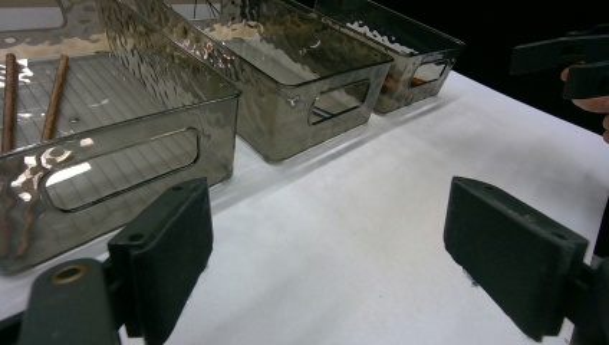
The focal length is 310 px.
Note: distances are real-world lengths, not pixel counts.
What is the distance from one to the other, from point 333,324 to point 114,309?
144 mm

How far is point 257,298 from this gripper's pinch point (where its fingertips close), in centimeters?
10.4

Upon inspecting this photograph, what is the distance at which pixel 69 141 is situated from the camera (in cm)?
14.4

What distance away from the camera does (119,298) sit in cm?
6.3

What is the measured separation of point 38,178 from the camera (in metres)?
0.144

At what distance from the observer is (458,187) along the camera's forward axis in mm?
88

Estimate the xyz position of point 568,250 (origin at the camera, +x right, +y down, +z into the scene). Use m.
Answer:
(0.052, 0.015, 0.060)

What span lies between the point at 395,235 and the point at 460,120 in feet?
0.835

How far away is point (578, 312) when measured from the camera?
60mm

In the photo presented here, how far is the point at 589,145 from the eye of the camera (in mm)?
438

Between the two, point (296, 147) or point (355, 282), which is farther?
point (296, 147)

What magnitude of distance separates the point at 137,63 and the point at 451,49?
1.219 feet

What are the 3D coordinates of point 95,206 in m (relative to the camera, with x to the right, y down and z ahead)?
(-0.117, 0.019, 0.174)

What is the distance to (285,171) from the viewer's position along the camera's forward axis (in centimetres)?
27.1

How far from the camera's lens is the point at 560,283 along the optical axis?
62mm

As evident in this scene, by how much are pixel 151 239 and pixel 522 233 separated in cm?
8.1

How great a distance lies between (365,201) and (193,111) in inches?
6.05

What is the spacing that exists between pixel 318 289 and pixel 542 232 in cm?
14.8

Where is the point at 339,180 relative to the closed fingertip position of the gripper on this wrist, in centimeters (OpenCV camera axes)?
(2.2, 0.1, 16.4)

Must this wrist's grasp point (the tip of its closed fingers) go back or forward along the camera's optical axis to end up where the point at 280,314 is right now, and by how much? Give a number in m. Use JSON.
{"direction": "forward", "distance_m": 0.066}

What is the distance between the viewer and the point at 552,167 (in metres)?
0.372

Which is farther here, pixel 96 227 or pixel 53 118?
pixel 53 118

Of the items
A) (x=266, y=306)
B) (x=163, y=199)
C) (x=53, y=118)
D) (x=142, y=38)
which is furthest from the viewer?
(x=142, y=38)

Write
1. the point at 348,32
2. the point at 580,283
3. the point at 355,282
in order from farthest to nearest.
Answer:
the point at 348,32
the point at 355,282
the point at 580,283

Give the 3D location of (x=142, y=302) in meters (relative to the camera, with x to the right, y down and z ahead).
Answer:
(-0.034, 0.028, 0.065)

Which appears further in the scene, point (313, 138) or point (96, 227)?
point (313, 138)

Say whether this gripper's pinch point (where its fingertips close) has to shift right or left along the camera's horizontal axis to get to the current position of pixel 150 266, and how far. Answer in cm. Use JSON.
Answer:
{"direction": "left", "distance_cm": 4.2}
